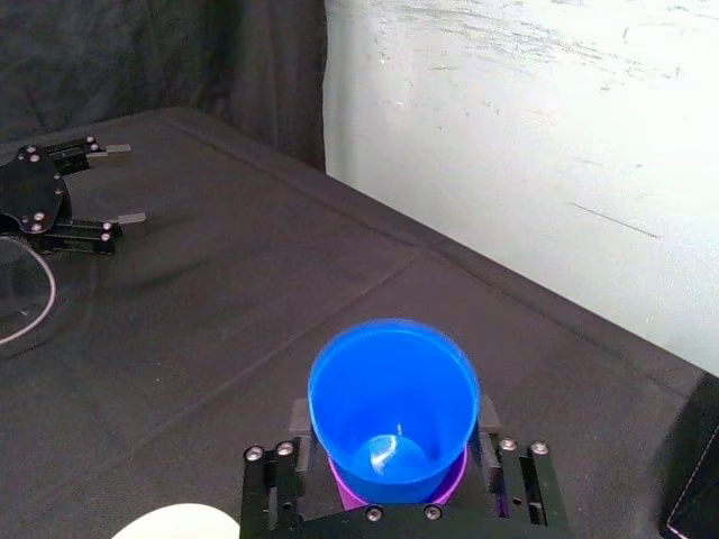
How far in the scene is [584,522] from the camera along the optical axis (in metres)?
0.251

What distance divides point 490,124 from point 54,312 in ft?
1.983

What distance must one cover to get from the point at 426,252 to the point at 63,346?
328 millimetres

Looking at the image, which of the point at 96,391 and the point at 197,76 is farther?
the point at 197,76

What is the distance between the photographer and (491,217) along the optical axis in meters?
0.742

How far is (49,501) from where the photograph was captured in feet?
0.835

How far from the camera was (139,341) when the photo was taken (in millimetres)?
351

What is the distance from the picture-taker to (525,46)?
1.912 feet

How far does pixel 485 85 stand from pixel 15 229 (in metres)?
0.599

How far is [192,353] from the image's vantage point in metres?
0.343

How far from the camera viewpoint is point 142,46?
0.678 meters

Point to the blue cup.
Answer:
(392, 393)

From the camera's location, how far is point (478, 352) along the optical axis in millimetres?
349

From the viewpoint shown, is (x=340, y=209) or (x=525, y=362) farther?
(x=340, y=209)

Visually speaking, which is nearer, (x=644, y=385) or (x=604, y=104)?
(x=644, y=385)

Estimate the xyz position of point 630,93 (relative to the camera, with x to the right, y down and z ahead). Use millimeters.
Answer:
(314, -216, 516)

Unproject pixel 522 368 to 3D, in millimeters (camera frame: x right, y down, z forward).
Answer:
(121, 71, 337)

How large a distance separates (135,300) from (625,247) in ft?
1.959
